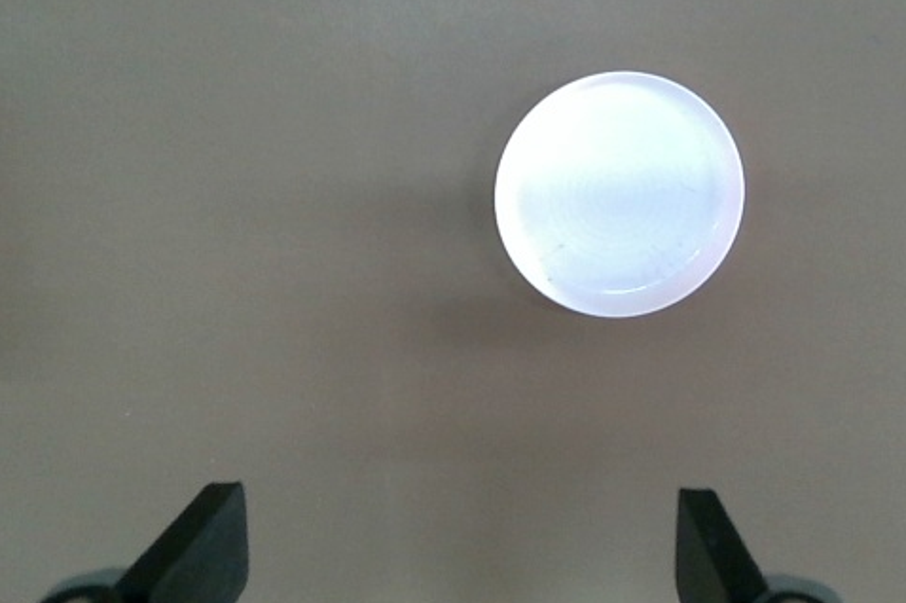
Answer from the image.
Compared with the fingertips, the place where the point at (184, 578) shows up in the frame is lower.
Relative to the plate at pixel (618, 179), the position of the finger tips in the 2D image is lower.
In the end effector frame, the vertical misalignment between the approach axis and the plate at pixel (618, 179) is 0.058 m up.
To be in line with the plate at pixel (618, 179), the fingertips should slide 0.092 m to the right.
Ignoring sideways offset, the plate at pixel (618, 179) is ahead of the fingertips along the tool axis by 0.399 m.
